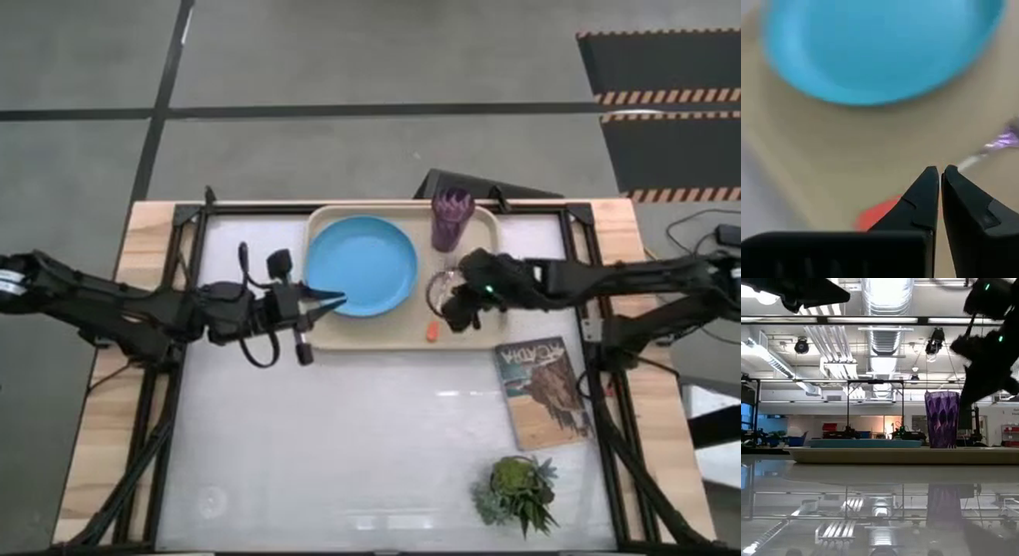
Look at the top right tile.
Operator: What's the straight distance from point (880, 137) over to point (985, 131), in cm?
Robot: Approximately 9 centimetres.
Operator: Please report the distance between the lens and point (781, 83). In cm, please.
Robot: I'd estimate 29 centimetres.
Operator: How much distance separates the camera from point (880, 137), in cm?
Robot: Roughly 23 centimetres from the viewpoint.
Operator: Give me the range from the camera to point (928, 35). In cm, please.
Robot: Approximately 25 centimetres.
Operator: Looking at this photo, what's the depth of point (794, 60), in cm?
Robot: Roughly 27 centimetres.
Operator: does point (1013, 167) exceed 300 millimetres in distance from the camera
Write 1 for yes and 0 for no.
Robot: 0
